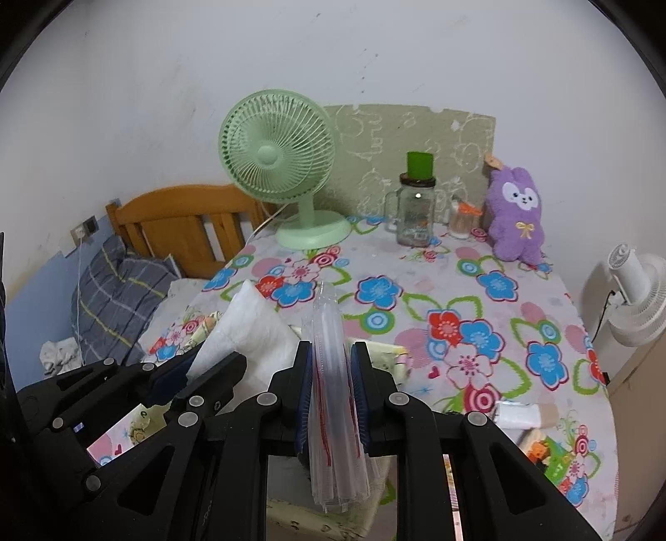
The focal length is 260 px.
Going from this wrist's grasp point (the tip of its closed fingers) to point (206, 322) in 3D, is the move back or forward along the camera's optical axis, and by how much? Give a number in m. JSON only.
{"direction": "forward", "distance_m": 0.104}

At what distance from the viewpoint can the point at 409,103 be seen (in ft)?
1.414

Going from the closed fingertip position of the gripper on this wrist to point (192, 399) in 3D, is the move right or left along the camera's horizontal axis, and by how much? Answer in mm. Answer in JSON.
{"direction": "left", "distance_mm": 60}

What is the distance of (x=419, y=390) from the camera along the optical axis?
257 millimetres

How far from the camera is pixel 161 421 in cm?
16.3

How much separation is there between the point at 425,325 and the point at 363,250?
0.710ft

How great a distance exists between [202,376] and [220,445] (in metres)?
0.054

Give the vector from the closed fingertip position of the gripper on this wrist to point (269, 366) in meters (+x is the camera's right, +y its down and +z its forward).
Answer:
(-0.040, 0.016, 0.028)

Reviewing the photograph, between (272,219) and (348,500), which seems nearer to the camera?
(348,500)

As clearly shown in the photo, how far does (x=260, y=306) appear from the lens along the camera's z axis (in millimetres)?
162

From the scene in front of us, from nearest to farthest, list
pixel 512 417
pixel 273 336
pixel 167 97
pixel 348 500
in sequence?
1. pixel 348 500
2. pixel 273 336
3. pixel 512 417
4. pixel 167 97

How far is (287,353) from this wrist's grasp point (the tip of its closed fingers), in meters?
0.048

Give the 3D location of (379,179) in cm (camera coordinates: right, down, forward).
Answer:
(11.6, -25.0, 56.6)

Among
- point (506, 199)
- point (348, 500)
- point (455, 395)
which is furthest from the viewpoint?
point (506, 199)

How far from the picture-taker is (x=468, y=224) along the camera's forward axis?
485 mm

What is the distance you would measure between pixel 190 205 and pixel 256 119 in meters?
0.507

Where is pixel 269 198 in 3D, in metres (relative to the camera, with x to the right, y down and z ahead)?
(-0.115, -0.163, 0.453)

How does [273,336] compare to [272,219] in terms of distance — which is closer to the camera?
[273,336]

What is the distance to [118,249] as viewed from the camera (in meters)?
0.878

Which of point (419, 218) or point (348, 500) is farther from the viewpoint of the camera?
point (419, 218)

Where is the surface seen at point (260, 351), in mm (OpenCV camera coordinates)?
(-44, 42, 155)

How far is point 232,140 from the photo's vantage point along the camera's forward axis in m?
0.365

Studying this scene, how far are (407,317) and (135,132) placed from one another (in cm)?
105.9

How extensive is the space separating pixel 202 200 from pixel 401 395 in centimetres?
80.3

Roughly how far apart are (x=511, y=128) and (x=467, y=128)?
111 mm

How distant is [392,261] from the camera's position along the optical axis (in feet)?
1.507

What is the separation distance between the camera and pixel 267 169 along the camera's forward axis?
38.4 centimetres
